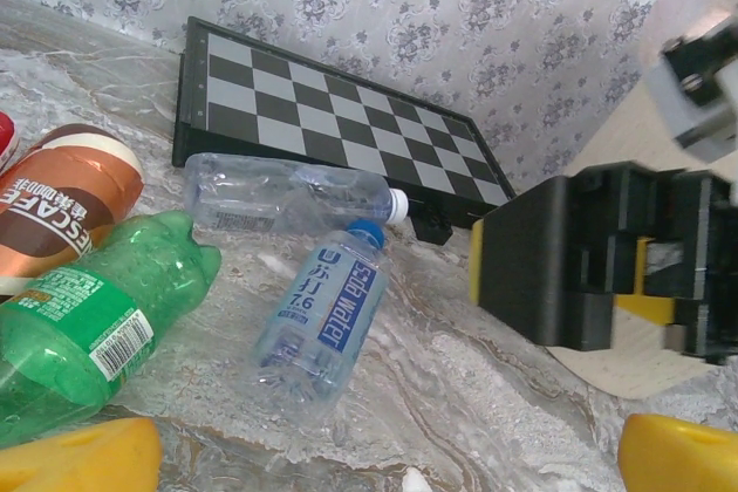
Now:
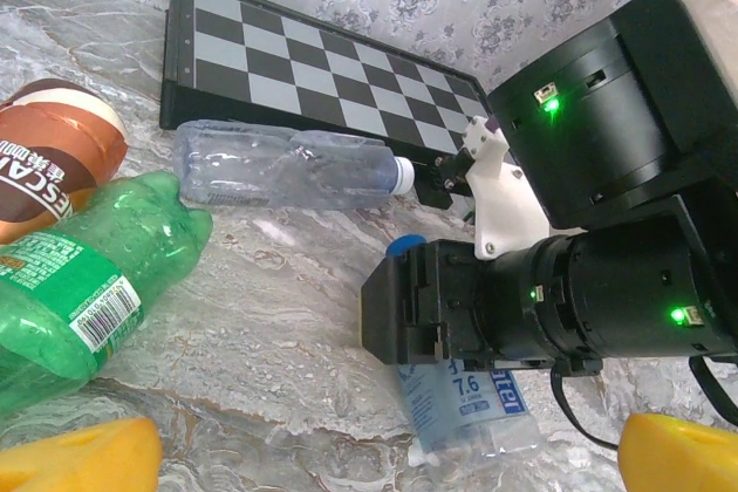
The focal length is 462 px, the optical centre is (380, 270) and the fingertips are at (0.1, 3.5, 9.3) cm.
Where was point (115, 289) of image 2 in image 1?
[131, 322]
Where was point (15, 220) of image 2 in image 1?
[41, 255]
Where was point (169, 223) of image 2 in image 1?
[181, 258]
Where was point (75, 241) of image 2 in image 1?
[96, 277]
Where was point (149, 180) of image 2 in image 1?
[164, 219]
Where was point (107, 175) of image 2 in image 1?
[124, 211]
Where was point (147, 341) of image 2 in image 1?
[155, 370]
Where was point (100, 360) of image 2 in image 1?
[114, 388]
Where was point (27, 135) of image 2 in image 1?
[54, 176]
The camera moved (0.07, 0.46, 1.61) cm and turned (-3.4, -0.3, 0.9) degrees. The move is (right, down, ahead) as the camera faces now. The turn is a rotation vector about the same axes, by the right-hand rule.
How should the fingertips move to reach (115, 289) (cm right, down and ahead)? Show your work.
Match in image 1: (131, 322)
Lens distortion: small
Corrected for the turn = (131, 322) rotated by (3.4, 0.3, -0.9) degrees = (136, 298)
Parallax in x = 136 - 115 = 21 px
Pixels from centre = 136 - 380 = -244 px
Depth = (focal length * move right - pixels from centre * move ahead) / parallax = (462 * 0.07 - (-244) * 1.61) / 21 = (32.34 - (-392.84)) / 21 = 425.18 / 21 = 20.2 cm
Right of the camera = (x - centre x) * depth / focal length = (115 - 380) * 20.2 / 462 = -11.6 cm
Down from the camera = (y - centre y) * depth / focal length = (289 - 270) * 20.2 / 462 = 0.8 cm
Offset = (right, down, depth) - fingertips = (-11.6, 0.8, 20.2) - (0.1, 3.5, 9.3) = (-11.7, -2.7, 10.9) cm
Between the fingers? no
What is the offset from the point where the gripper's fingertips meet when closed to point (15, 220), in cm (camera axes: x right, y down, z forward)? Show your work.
Match in image 1: (41, 255)
Lens distortion: small
Corrected for the turn = (41, 255) rotated by (3.4, 0.3, -0.9) degrees = (43, 233)
Parallax in x = 43 - 15 = 28 px
Pixels from centre = 43 - 380 = -337 px
Depth = (focal length * move right - pixels from centre * move ahead) / parallax = (462 * 0.07 - (-337) * 1.61) / 28 = (32.34 - (-542.57)) / 28 = 574.91 / 28 = 20.5 cm
Right of the camera: about -16.5 cm
Down from the camera: about -2.2 cm
Offset = (right, down, depth) - fingertips = (-16.5, -2.2, 20.5) - (0.1, 3.5, 9.3) = (-16.6, -5.7, 11.2) cm
Between the fingers? no
